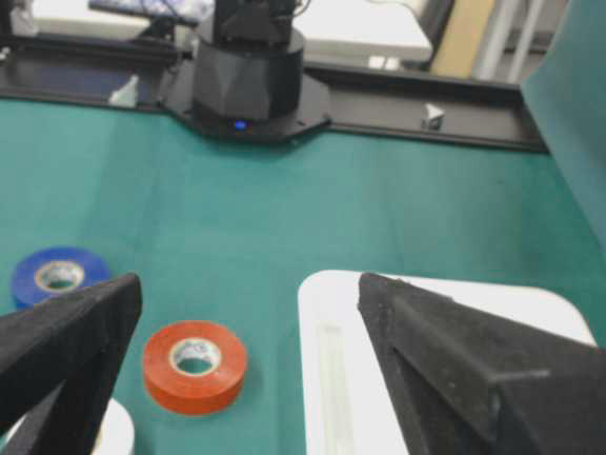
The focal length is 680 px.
The span of the red roll near (x=190, y=392) from edge to edge is 7 centimeters.
Depth-wise, of the red roll near (x=190, y=392) and the blue tape roll near (x=55, y=271), the nearer is the red roll.
